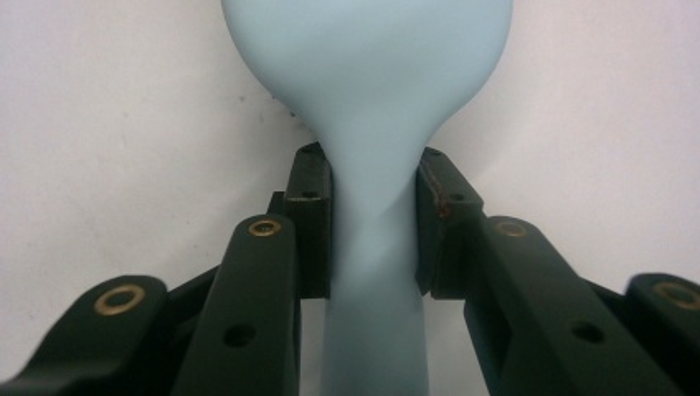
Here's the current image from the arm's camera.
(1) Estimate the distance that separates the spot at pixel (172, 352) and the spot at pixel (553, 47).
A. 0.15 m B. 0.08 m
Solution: A
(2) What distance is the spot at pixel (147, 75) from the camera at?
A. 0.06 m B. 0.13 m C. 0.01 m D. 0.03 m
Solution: B
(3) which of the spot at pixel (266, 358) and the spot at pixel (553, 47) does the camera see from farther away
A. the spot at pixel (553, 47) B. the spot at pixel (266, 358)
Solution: A
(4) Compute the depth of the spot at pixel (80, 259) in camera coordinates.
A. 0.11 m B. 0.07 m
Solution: A
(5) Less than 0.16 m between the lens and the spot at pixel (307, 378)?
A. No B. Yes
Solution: B
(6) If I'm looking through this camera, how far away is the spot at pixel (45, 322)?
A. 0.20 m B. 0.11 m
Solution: B
